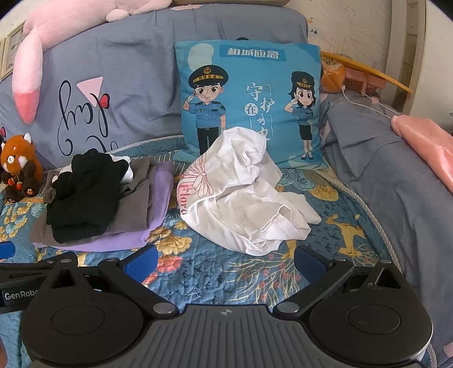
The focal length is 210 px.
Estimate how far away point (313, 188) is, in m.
0.471
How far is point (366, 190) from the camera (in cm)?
40.8
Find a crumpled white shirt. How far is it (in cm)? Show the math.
Location: (243, 195)
Edge pixels: (205, 152), (273, 250)
Span in the image = √((273 - 205)² + (250 - 152)²) = 119 px
True span ≈ 21.3 cm
Distance = focal length · true span / span in the image = 210 · 21.3 / 119 = 37.6 cm
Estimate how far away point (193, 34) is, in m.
0.459
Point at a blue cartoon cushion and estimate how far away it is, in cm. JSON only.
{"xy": [249, 102], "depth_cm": 46.6}
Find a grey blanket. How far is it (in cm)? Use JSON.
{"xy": [396, 175], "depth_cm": 31.5}
